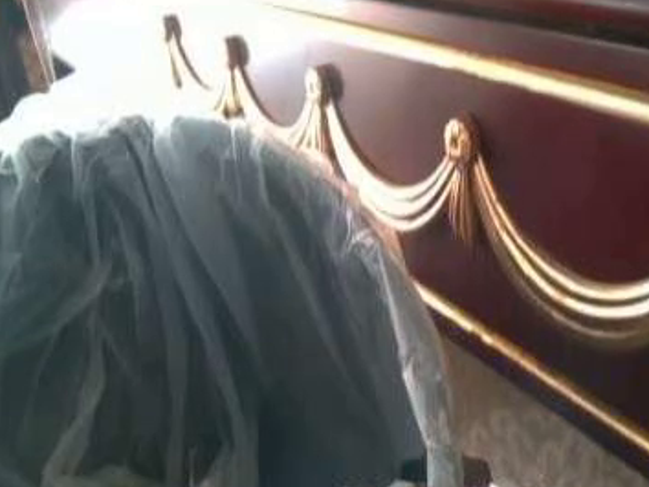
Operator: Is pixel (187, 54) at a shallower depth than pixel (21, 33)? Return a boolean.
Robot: true
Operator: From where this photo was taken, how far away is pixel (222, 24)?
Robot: approximately 0.43m
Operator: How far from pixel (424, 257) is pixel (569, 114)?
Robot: approximately 0.11m
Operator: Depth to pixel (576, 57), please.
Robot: approximately 0.20m
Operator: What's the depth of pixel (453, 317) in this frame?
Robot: approximately 0.29m
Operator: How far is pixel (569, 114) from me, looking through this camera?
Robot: approximately 0.21m
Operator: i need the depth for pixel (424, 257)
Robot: approximately 0.30m
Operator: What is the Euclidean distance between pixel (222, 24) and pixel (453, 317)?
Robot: approximately 0.24m
